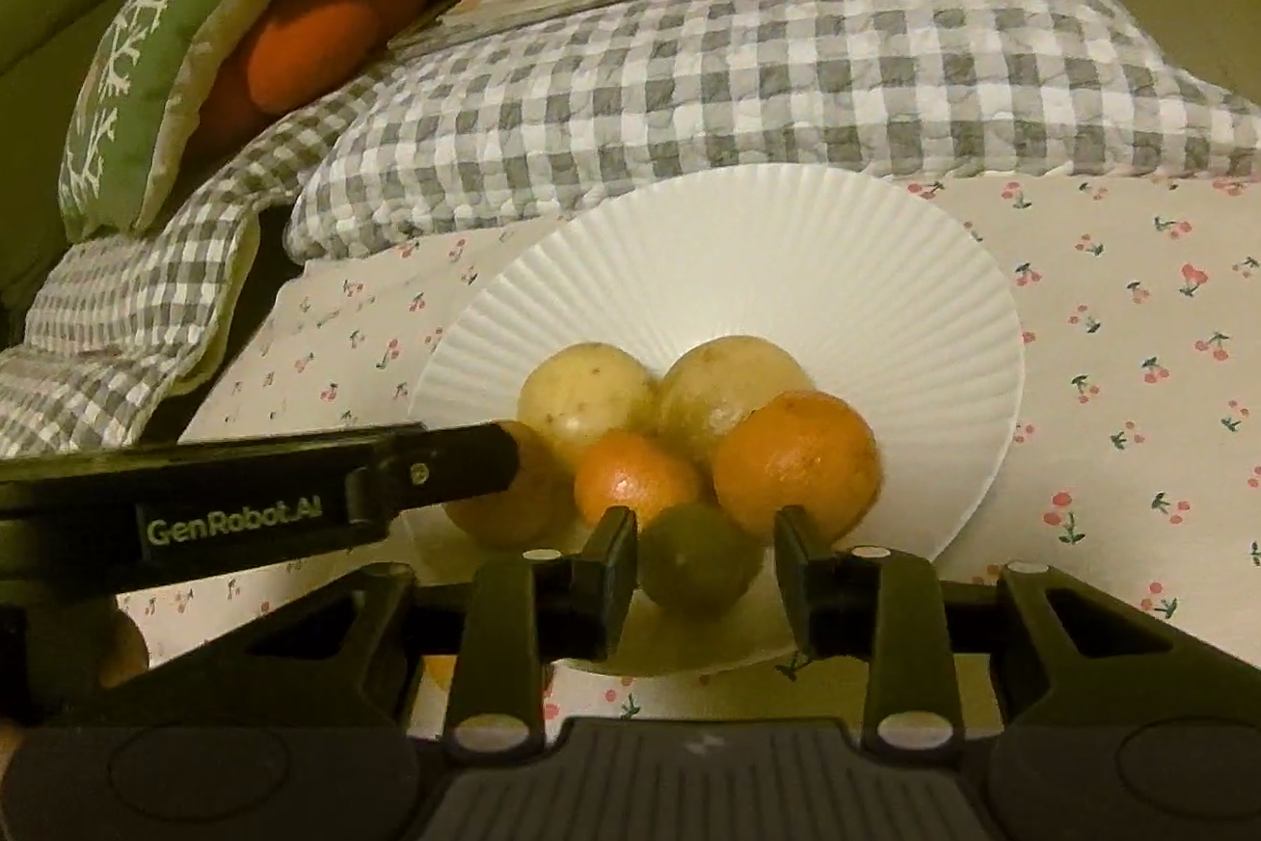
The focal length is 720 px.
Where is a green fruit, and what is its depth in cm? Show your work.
Location: (700, 561)
Endpoints: (649, 524), (740, 598)
Size in the image = √((740 - 649)² + (598 - 524)²) = 117 px
Physical size ≈ 3.0 cm
Depth = focal length × physical size / size in the image = 720 × 3.0 / 117 = 18.5 cm
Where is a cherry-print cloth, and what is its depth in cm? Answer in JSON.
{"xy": [1237, 395], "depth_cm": 20.4}
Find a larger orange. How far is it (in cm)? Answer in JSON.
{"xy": [797, 464], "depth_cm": 17.0}
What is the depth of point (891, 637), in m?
0.073
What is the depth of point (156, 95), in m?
0.414
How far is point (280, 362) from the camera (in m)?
0.380
